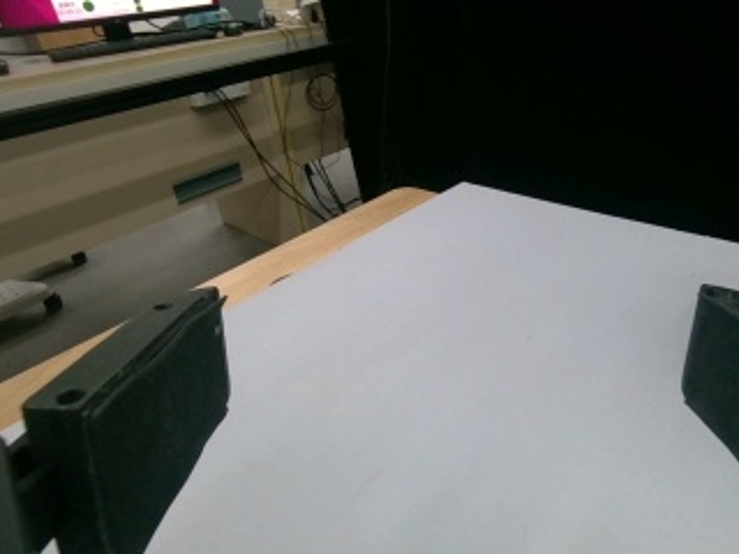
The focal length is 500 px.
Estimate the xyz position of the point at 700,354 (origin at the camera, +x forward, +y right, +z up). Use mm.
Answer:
(86, 59, -14)

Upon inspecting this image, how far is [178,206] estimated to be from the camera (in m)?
1.494

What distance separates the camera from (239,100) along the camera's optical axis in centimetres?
149.6

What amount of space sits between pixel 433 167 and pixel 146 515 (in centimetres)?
158.4

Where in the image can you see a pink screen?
[84, 12]

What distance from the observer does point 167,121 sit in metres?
1.378

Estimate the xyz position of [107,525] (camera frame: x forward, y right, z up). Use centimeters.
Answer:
(6.3, -3.2, -3.1)

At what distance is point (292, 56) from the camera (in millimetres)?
1215

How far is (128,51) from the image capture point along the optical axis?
55.33 inches

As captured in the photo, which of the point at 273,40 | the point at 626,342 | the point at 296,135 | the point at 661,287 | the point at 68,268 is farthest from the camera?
the point at 68,268

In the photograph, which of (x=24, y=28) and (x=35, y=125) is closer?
(x=35, y=125)

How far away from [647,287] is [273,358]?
0.292 meters

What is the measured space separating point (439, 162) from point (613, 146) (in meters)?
0.554

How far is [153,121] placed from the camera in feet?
4.443

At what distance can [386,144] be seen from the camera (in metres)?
1.505

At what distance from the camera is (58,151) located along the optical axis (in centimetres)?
123.6

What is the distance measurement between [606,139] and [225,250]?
138.0 centimetres

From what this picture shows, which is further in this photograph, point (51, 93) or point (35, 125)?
point (51, 93)
